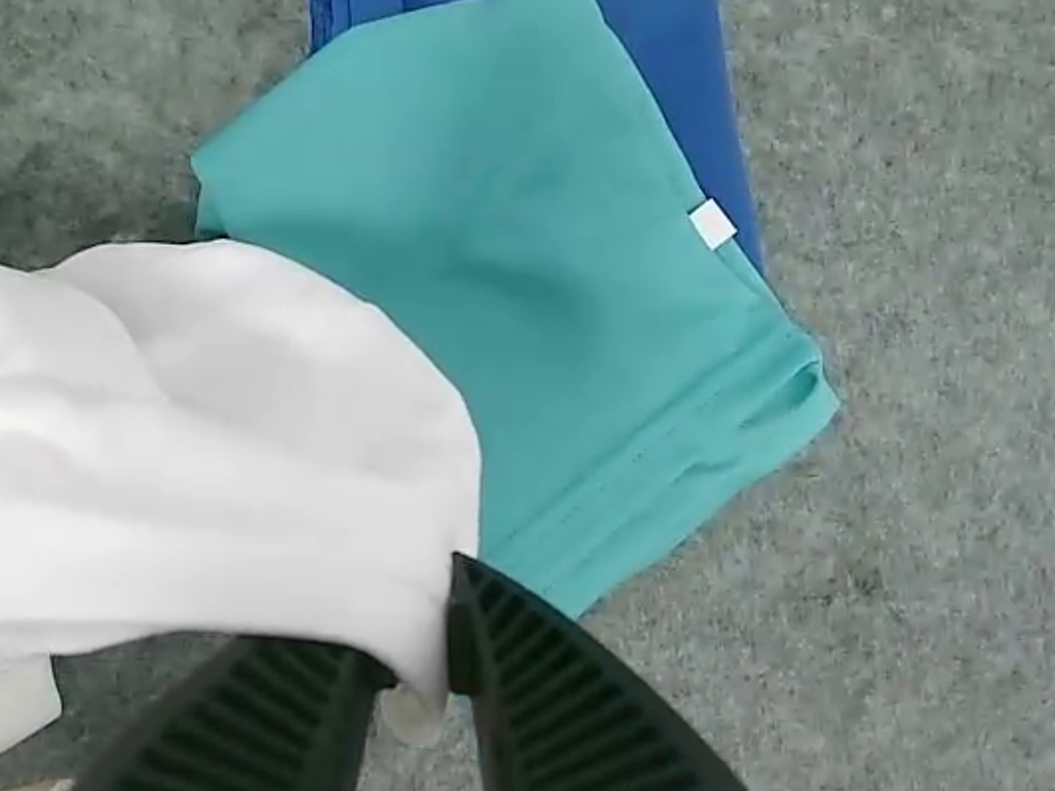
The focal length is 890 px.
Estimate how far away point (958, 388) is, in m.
0.36
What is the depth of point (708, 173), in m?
0.30
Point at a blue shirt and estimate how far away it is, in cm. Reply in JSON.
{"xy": [638, 32], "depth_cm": 29.5}
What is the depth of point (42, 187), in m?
0.25
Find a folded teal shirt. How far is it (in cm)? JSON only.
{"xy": [537, 249], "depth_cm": 26.0}
